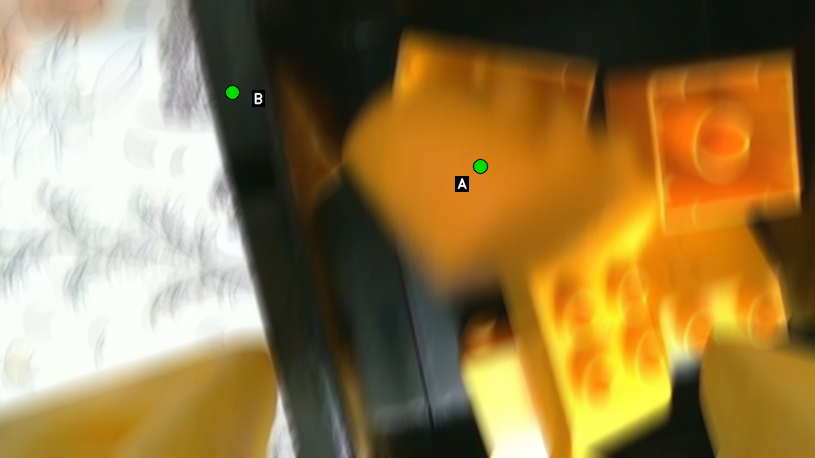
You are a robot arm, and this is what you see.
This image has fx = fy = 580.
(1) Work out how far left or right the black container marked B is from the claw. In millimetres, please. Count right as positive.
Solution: -39
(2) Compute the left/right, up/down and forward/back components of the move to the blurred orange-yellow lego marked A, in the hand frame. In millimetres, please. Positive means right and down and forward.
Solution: (-1, -12, 47)
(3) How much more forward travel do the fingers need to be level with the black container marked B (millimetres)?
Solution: 12
